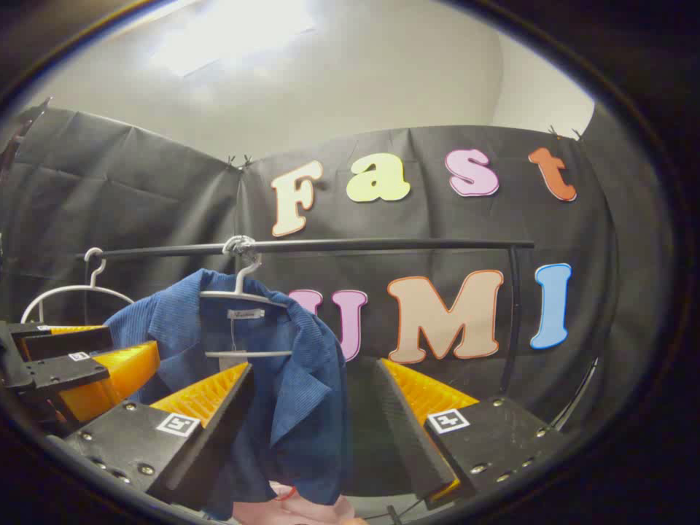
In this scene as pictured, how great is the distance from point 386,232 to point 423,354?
459mm

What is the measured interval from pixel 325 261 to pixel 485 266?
53.7 centimetres

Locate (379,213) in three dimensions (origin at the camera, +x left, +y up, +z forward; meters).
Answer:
(-0.106, 0.193, 0.788)

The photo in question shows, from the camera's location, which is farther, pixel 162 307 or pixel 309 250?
pixel 309 250

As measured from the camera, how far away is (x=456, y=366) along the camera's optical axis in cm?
60.6

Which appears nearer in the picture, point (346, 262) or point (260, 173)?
point (346, 262)

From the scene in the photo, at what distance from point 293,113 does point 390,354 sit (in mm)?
1404

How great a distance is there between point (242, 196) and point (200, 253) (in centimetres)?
90.8

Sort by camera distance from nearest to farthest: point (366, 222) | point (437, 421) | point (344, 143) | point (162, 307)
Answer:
point (437, 421) < point (162, 307) < point (366, 222) < point (344, 143)

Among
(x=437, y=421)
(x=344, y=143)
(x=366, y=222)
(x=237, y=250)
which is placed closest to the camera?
(x=437, y=421)

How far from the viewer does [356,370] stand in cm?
69.5

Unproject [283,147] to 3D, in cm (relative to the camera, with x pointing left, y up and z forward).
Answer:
(35.1, 74.5, 112.8)

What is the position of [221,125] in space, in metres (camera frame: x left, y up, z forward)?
(0.809, 1.070, 1.117)

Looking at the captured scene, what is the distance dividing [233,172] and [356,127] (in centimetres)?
71.4

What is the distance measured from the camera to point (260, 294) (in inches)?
12.90

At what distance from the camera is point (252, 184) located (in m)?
1.068

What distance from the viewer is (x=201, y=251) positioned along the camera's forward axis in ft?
1.015

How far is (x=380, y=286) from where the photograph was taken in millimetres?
723

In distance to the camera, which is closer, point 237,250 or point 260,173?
point 237,250

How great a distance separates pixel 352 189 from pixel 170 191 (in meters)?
0.759

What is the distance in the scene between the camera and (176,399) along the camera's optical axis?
6.5 centimetres

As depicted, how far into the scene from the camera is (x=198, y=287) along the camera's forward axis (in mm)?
267

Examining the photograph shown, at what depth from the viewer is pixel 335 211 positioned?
0.848m
